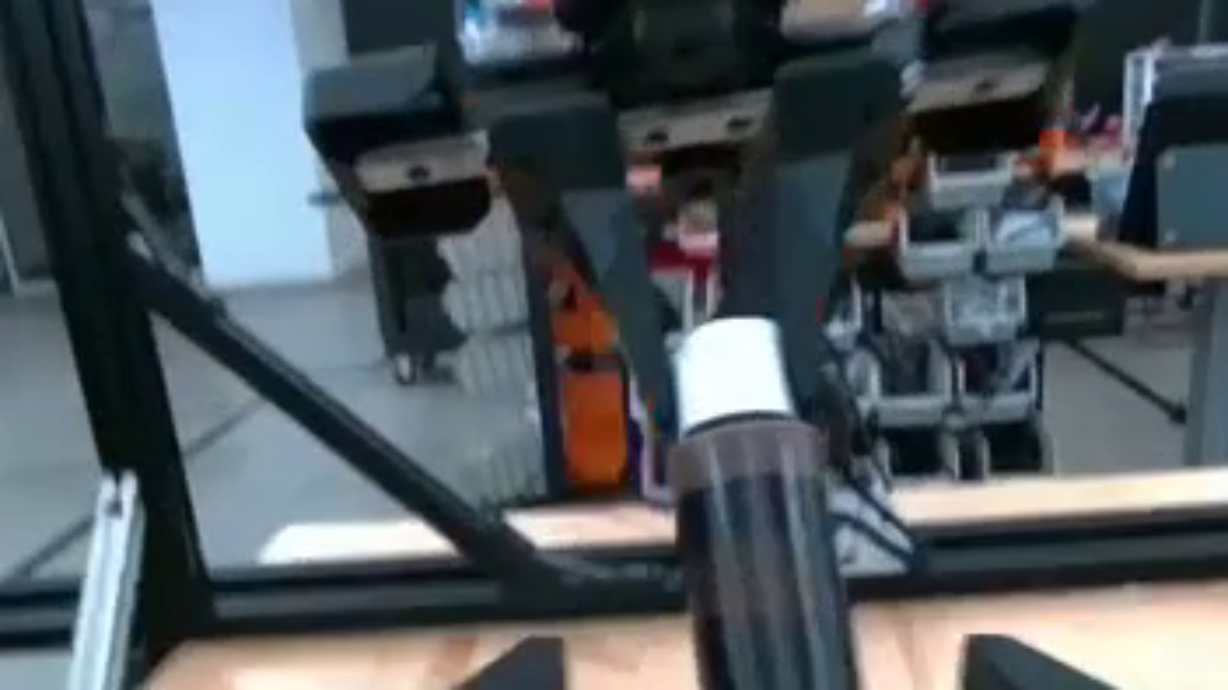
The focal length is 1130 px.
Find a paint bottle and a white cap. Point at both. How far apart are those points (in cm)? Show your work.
Paint bottle: at (767, 600), depth ≈ 22.3 cm
White cap: at (729, 352), depth ≈ 24.2 cm
Offset in the image plane ≈ 5.2 cm
Depth offset = 24.2 - 22.3 = 1.9 cm
Total distance = sqrt(offset in the image plane^2 + depth offset^2) = sqrt(5.2^2 + 1.9^2) = 5.5 cm
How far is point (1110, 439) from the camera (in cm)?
333.7
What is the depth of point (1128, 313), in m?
4.53
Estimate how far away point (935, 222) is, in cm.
219.2
